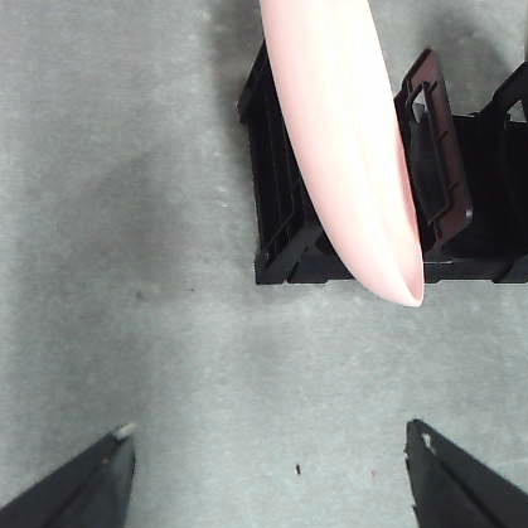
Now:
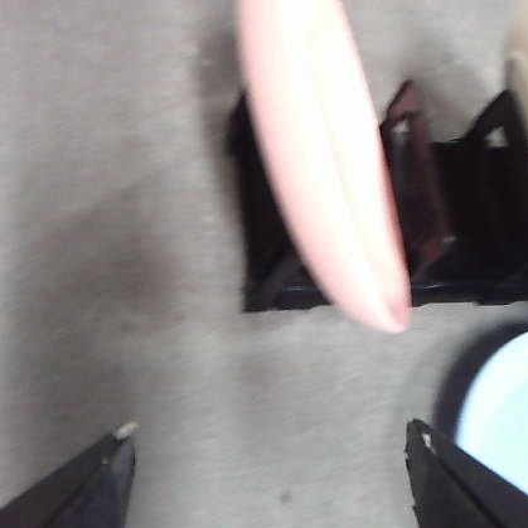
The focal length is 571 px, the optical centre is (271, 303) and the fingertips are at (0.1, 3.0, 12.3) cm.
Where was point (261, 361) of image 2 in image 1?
[274, 333]
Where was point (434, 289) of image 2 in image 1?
[452, 264]
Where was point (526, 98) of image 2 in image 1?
out of view
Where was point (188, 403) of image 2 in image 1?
[200, 374]
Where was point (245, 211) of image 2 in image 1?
[258, 182]
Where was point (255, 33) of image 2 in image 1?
[275, 3]
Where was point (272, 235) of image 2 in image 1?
[287, 206]
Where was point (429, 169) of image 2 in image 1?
[447, 142]
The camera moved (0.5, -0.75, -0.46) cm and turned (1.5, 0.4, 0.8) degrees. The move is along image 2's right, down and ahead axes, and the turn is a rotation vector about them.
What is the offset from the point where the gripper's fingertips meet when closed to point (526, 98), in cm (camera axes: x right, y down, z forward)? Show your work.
Same point in image 1: out of view, so can't triangulate
Depth by eye: about 30.5 cm
Right of the camera: about 13.5 cm
Down from the camera: about -10.8 cm
From the fingertips = (right, down, depth) - fingertips = (13.5, -10.8, 30.5) - (0.1, 3.0, 12.3) = (13.4, -13.8, 18.2) cm
Between the fingers? no
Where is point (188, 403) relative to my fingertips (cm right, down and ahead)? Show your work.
Same point in image 1: (200, 374)
Lens distortion: small
With the camera's turn undone = (200, 374) rotated by (-1.5, -0.4, -0.8) degrees = (197, 390)
Shift in y = 390 - 403 = -13 px
Pixels from centre = 390 - 303 = 87 px
Depth = (focal length * move down - pixels from centre * move ahead) / shift = (571 * (-0.75) - 87 * (-0.46)) / (-13) = (-428.25 - (-40.02)) / (-13) = -388.23 / (-13) = 29.9 cm
Right of the camera = (x - centre x) * depth / focal length = (188 - 271) * 29.9 / 571 = -4.3 cm
Down from the camera = (y - centre y) * depth / focal length = (403 - 303) * 29.9 / 571 = 5.2 cm
From the fingertips = (right, down, depth) - fingertips = (-4.3, 5.2, 29.9) - (0.1, 3.0, 12.3) = (-4.4, 2.2, 17.6) cm
Between the fingers? no
